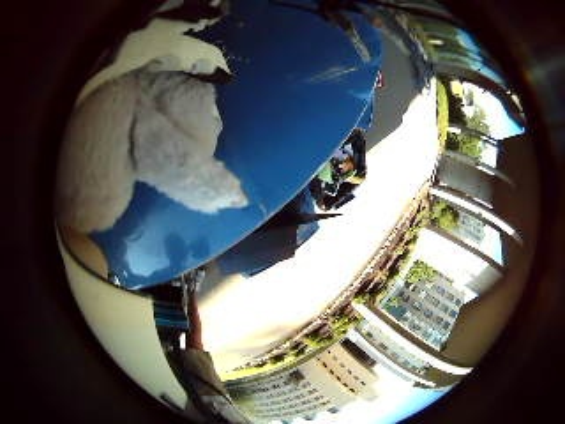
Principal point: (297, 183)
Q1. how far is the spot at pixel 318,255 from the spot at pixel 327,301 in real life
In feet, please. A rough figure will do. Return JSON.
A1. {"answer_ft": 7}

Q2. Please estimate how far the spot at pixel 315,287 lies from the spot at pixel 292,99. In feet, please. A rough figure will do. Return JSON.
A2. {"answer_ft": 7}

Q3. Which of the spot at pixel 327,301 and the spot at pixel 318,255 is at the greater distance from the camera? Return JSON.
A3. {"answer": "spot at pixel 327,301"}

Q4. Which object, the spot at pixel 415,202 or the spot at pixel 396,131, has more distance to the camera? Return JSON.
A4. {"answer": "spot at pixel 415,202"}

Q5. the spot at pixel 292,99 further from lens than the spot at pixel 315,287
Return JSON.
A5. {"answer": false}

